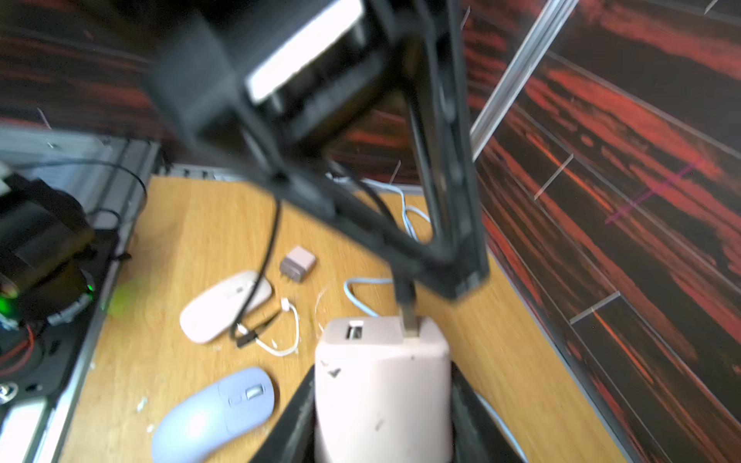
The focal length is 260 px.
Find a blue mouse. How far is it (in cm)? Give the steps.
Location: (235, 404)
Opposite edges: (195, 394), (226, 442)
Apparent span = sqrt((226 - 195)^2 + (442 - 394)^2) = 57 px
Real span: about 5.4 cm
Depth = focal length * real span / apparent span = 260 * 5.4 / 57 = 24.6 cm
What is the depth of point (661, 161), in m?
0.402
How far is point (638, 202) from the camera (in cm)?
42.6
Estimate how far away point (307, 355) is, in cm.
35.8
